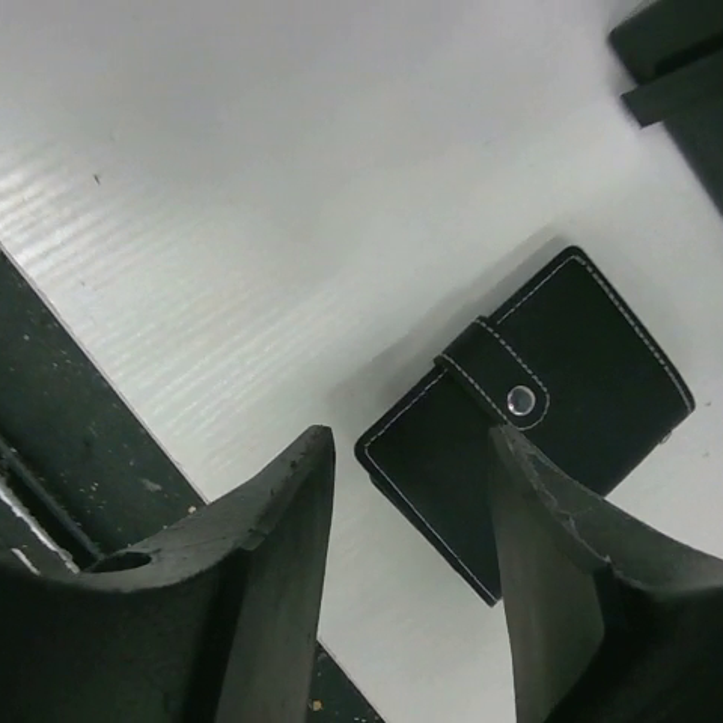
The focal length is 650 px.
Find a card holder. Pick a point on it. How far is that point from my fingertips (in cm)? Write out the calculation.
Where the fingertips would meet: pixel (410, 437), depth ≈ 15.0 cm
Card holder: pixel (555, 368), depth ≈ 22.0 cm
Forward = object depth − fingertip depth = 22.0 − 15.0 = 7.0 cm
Right of the fingertips ≈ 4.8 cm
Down from the fingertips ≈ -1.5 cm
Distance = √(forward² + right² + down²) = √(7.0² + 4.8² + (-1.5)²) = 8.6 cm
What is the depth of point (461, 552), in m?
0.215
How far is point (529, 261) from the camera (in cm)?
22.9
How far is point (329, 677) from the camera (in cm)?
22.8
